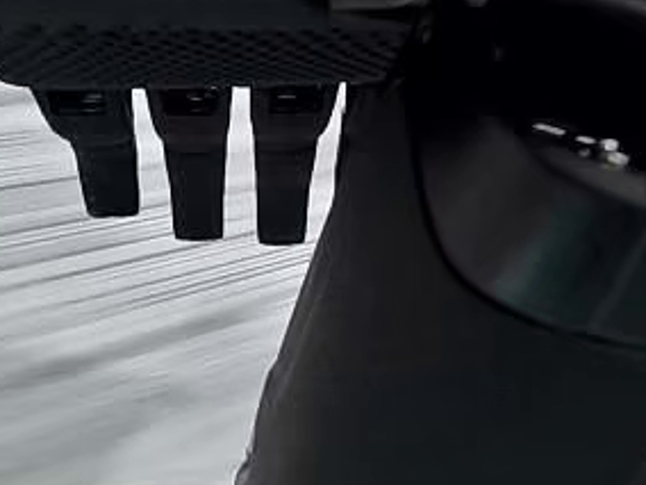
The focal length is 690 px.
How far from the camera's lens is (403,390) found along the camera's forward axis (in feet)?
0.24

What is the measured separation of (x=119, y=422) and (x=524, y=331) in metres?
0.27

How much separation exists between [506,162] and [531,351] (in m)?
0.02

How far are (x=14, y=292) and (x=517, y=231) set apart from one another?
0.934ft

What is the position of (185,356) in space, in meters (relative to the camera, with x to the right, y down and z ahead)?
(-0.067, 0.055, 0.329)

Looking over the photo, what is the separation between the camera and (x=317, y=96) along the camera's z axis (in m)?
0.12

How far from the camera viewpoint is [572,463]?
0.244 feet

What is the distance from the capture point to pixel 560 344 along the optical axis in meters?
0.07

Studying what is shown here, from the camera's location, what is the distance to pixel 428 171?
0.210 feet

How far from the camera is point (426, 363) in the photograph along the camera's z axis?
0.07 m

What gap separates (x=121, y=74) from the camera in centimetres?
7.8

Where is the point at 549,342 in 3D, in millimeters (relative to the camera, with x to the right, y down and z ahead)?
(20, 9, 66)

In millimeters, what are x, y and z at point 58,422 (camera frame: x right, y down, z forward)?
(-112, 75, 284)

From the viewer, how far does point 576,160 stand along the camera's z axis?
57 mm

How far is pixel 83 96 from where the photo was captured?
112 mm
